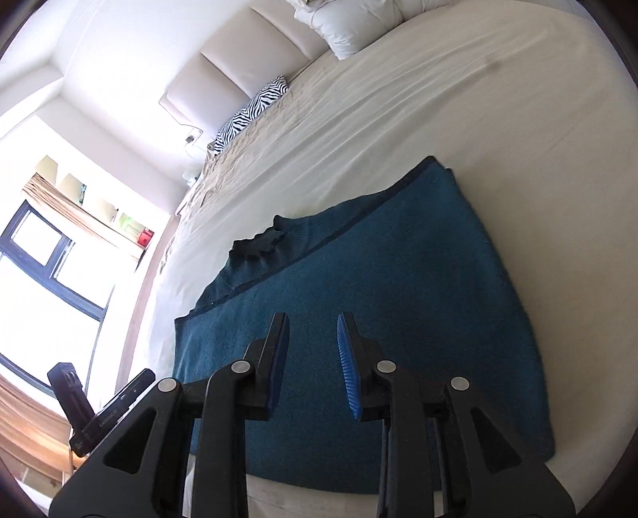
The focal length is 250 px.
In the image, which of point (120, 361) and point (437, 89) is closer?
point (437, 89)

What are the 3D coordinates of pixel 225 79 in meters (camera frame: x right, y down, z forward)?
(-0.629, -1.256, 1.333)

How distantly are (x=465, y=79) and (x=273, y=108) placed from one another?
1080 millimetres

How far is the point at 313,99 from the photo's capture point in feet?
2.212

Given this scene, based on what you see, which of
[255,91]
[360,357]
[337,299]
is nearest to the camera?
[360,357]

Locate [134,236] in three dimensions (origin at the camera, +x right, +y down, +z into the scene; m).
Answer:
(-2.022, -0.243, 2.246)

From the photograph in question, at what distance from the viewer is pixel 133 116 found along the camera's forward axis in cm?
154.4

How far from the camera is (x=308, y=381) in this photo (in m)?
0.187

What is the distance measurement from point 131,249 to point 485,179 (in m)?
2.999

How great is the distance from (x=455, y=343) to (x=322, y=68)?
4.107 feet

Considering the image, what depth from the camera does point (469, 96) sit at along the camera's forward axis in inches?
9.13

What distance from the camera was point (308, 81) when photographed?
958 millimetres

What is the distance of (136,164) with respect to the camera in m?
1.847

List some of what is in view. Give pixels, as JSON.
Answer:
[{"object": "window", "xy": [40, 271]}]

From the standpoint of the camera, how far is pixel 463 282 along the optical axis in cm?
15.0

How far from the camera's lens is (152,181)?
76.80 inches

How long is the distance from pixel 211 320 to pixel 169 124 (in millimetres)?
2161

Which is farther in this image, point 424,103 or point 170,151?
point 170,151
